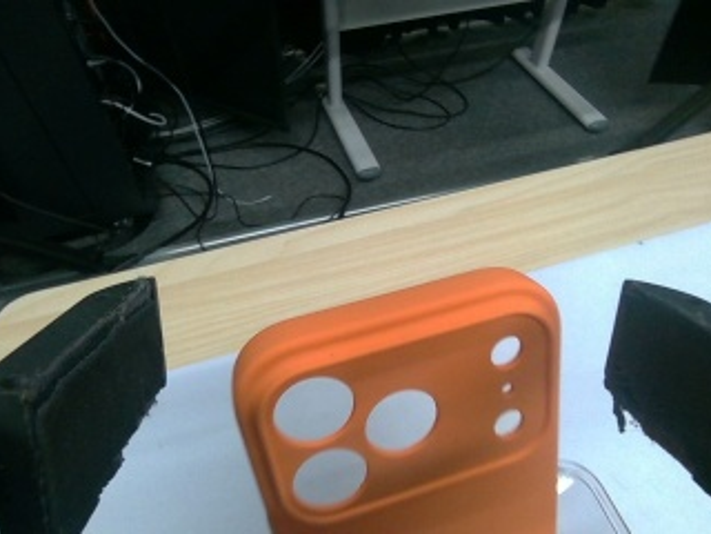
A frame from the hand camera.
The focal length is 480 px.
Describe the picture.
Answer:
A gripper's two dark fingers flank an orange phone case with camera cutouts over a light wood table with a white covering, with cables and pale table legs on the grey floor behind.
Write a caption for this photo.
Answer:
An orange phone case sits between two dark gripper fingers above a white-covered table.
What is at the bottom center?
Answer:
An orange phone case
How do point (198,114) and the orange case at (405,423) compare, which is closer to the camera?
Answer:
orange case at (405,423)
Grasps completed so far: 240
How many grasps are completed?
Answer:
240 grasps
